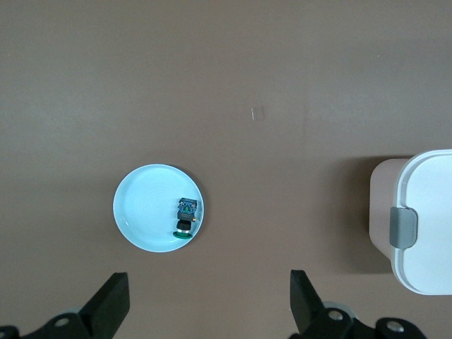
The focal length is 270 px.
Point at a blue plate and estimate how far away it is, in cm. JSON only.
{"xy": [148, 194], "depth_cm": 56.8}
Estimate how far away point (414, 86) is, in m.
0.543
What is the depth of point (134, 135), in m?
0.555
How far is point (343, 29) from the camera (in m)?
0.530
